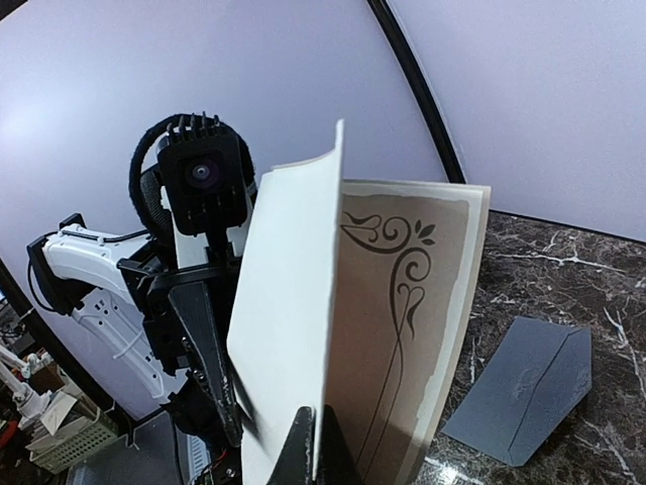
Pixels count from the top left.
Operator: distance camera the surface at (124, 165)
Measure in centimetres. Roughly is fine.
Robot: 58
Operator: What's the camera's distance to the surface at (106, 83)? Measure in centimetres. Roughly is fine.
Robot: 53
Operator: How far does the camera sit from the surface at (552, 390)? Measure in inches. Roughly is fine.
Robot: 13
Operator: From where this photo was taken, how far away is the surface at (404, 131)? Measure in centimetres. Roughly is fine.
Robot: 78
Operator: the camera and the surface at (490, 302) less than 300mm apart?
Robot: No
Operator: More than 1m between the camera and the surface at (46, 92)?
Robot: No
